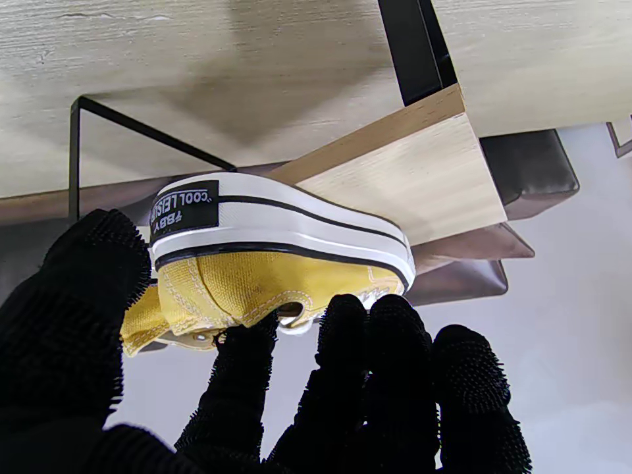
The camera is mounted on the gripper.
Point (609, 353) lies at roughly 40.8 centimetres from the camera.
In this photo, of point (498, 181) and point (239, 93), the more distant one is point (498, 181).
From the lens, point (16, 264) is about 44.4 centimetres away.
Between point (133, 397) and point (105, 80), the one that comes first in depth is point (105, 80).
